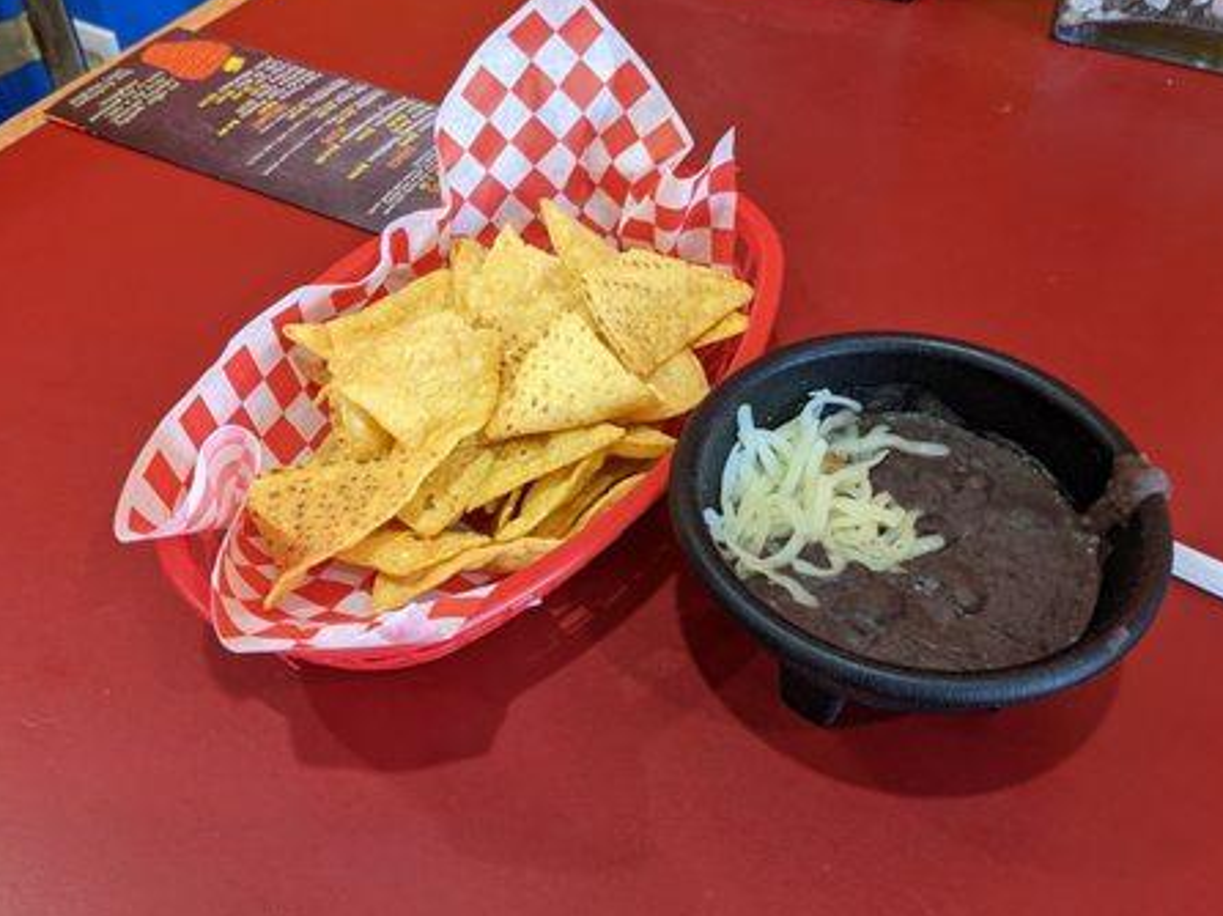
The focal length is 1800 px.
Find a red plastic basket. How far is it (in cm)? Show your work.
Pixel: (568, 555)
Edge pixels: (201, 615), (777, 308)
Span in pixels = √((777 - 201)² + (615 - 308)²) = 653 px
Physical span ≈ 20.3 cm
Depth = focal length × physical span / span in pixels = 1800 × 20.3 / 653 = 56.0 cm
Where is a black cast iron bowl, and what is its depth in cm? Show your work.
Pixel: (983, 410)
Edge pixels: (675, 453), (1169, 574)
Span in pixels = √((1169 - 675)² + (574 - 453)²) = 509 px
Physical span ≈ 15.4 cm
Depth = focal length × physical span / span in pixels = 1800 × 15.4 / 509 = 54.5 cm
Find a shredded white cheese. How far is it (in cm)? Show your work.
Pixel: (813, 497)
Edge pixels: (706, 508), (947, 451)
Span in pixels = √((947 - 706)² + (508 - 451)²) = 248 px
Physical span ≈ 7.6 cm
Depth = focal length × physical span / span in pixels = 1800 × 7.6 / 248 = 55.2 cm
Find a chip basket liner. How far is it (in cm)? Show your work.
Pixel: (489, 179)
Edge pixels: (209, 618), (654, 80)
Span in pixels = √((654 - 209)² + (618 - 80)²) = 698 px
Physical span ≈ 25.7 cm
Depth = focal length × physical span / span in pixels = 1800 × 25.7 / 698 = 66.3 cm
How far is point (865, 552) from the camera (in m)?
0.535
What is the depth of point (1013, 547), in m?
0.534
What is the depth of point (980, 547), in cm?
53.5
